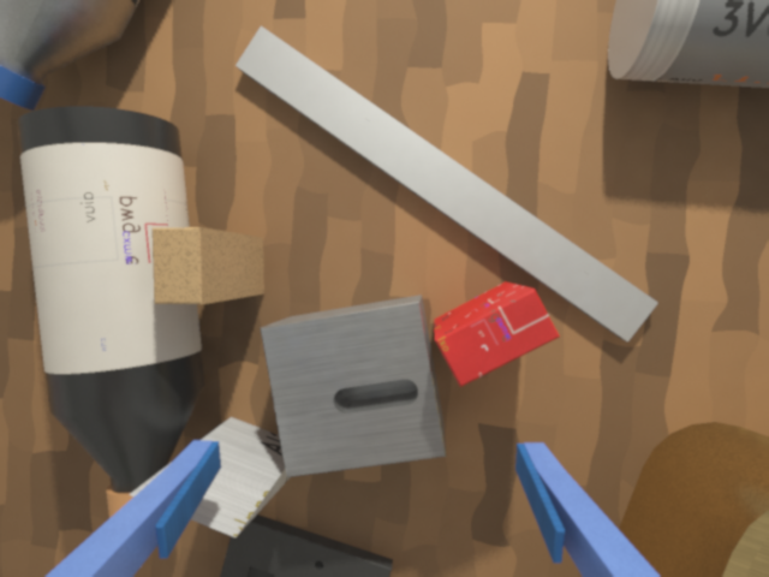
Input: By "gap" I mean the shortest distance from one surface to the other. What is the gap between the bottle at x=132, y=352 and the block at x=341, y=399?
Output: roughly 3.9 cm
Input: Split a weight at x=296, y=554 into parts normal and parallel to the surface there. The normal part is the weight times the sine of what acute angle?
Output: roughly 90°
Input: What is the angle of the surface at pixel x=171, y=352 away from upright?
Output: roughly 25°
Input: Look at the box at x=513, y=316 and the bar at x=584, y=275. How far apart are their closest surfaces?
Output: roughly 1.0 cm
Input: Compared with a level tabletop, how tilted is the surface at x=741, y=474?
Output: roughly 90°
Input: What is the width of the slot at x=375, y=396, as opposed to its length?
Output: roughly 1.1 cm
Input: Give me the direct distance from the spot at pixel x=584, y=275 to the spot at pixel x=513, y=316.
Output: roughly 7.9 cm
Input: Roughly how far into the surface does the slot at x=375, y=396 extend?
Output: roughly 2.0 cm
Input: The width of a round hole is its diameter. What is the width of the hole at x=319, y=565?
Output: roughly 0.5 cm
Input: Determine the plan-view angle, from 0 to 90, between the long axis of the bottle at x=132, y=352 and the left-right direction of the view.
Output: roughly 85°
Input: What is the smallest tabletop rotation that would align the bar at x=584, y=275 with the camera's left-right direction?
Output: roughly 35°
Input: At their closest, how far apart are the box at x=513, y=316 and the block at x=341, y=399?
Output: roughly 0.4 cm
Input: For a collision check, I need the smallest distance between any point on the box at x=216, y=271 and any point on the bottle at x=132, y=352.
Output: roughly 0.6 cm
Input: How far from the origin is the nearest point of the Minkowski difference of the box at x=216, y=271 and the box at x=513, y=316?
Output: roughly 9.2 cm
